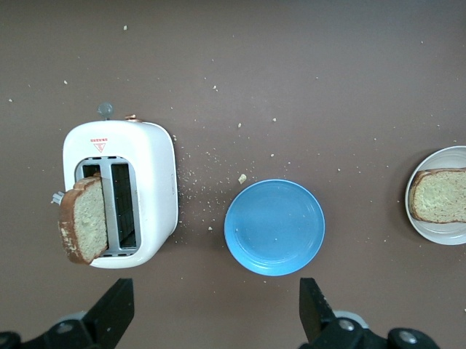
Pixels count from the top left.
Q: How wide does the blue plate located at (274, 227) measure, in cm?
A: 20.0 centimeters
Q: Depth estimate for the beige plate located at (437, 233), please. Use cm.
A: 56.7 centimeters
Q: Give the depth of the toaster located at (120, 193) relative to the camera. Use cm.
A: 43.1 centimeters
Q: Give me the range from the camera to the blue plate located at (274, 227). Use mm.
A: 573 millimeters
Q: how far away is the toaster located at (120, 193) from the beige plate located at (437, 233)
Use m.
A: 0.607 meters
